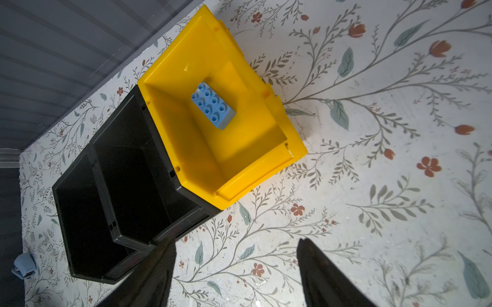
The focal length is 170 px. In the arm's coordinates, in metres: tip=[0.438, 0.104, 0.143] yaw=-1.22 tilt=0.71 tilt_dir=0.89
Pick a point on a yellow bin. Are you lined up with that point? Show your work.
Yellow bin: at (224, 161)
Where the gripper would land if lowered straight down: (282, 208)
Error right in the image ~ -0.078 m
Error up in the image ~ 0.055 m
Image right, in the arm's axes = (cos(yaw), sin(yaw)) = (cos(-1.22), sin(-1.22)) = (0.344, -0.939)
Image up, in the arm's axes = (-sin(yaw), cos(yaw)) = (0.939, 0.344)
Move = error right * image right + error up * image up = -0.078 * (0.344, -0.939) + 0.055 * (0.939, 0.344) = (0.025, 0.092) m
Target = tip + move = (0.438, 0.104) + (0.025, 0.092) = (0.463, 0.196) m
Distance to move = sqrt(0.025**2 + 0.092**2) = 0.095 m
Lined up (within 0.02 m)? 0.095 >= 0.02, so no
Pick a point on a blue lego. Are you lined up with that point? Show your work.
Blue lego: at (217, 111)
Where the gripper would land if lowered straight down: (282, 208)
Error right in the image ~ -0.078 m
Error up in the image ~ 0.117 m
Image right, in the arm's axes = (cos(yaw), sin(yaw)) = (cos(-1.22), sin(-1.22)) = (0.344, -0.939)
Image up, in the arm's axes = (-sin(yaw), cos(yaw)) = (0.939, 0.344)
Move = error right * image right + error up * image up = -0.078 * (0.344, -0.939) + 0.117 * (0.939, 0.344) = (0.083, 0.113) m
Target = tip + move = (0.438, 0.104) + (0.083, 0.113) = (0.521, 0.217) m
Distance to move = sqrt(0.083**2 + 0.113**2) = 0.140 m
Lined up (within 0.02 m)? 0.140 >= 0.02, so no
